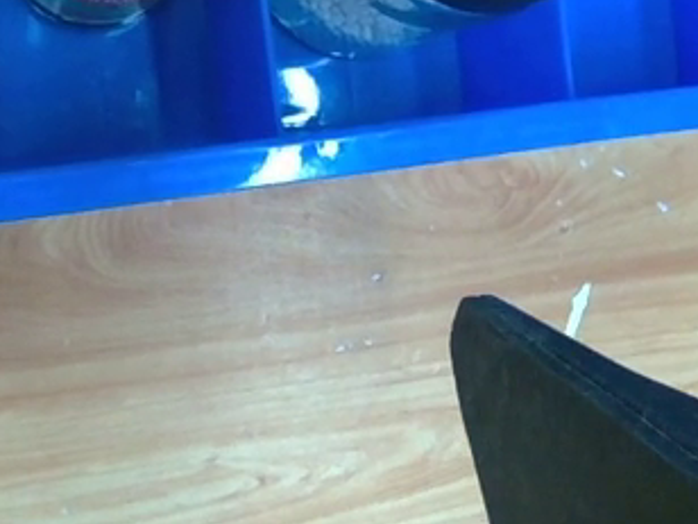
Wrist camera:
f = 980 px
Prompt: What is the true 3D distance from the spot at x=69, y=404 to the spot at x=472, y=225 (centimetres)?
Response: 14.4

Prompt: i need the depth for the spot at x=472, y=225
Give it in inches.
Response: 13.3

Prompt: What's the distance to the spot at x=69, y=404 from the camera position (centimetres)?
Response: 29.4

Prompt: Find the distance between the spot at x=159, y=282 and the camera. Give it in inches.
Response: 11.8

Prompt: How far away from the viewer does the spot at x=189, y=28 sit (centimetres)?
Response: 28.8

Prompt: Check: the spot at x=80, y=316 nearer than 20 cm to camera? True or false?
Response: false

